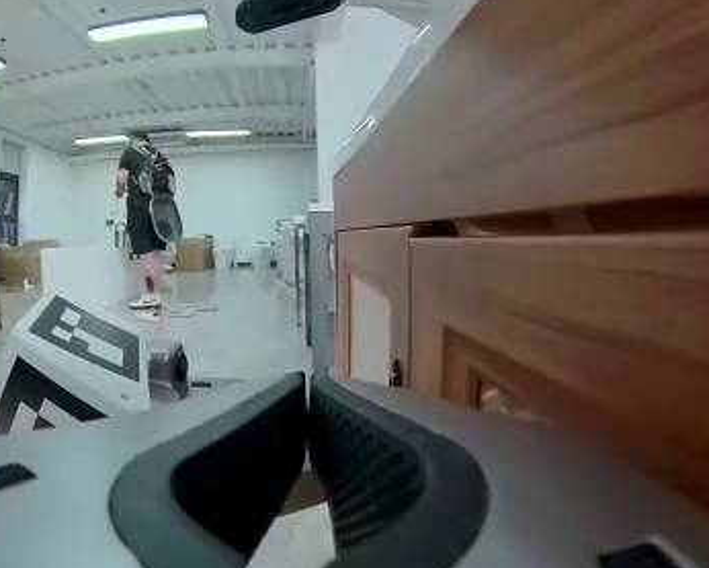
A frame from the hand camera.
camera-to-pixel x=275, y=331 distance: 236 centimetres
lens-to-pixel x=238, y=80 distance: 362 centimetres
pixel x=273, y=144 → pixel x=275, y=331 length: 437 centimetres
pixel x=285, y=78 depth (from camera): 375 centimetres
distance from camera to pixel x=273, y=144: 537 centimetres
direct distance pixel x=238, y=80–pixel x=281, y=214: 261 centimetres
